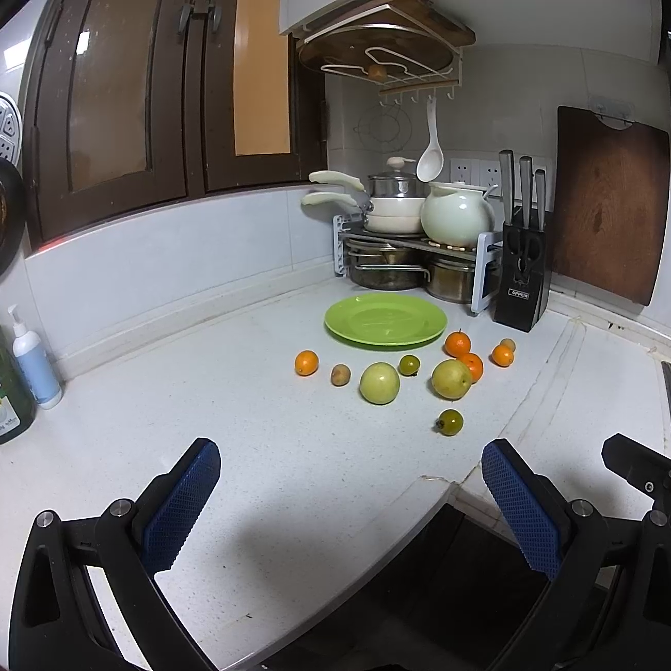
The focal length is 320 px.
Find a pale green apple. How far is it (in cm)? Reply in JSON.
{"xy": [379, 382], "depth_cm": 37.3}
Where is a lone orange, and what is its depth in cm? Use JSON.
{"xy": [306, 362], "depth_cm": 43.9}
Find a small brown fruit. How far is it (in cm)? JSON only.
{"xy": [340, 374], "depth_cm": 41.8}
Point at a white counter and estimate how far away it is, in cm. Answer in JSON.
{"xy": [231, 444], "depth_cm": 32.8}
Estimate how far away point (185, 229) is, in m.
0.54
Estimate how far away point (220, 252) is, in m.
0.62
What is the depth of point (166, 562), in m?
0.06
